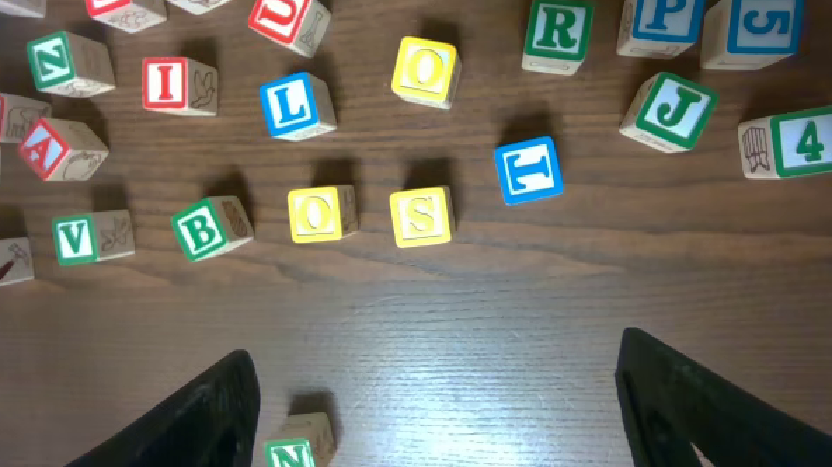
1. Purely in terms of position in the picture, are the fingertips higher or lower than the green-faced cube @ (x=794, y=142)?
Lower.
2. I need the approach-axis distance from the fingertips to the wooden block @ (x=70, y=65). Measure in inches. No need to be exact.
8 inches.
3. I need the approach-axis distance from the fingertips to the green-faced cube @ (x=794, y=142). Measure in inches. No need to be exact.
5 inches.
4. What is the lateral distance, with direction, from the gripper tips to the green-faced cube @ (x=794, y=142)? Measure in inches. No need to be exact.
7 inches right.
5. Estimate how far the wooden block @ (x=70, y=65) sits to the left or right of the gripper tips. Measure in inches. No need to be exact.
8 inches left.
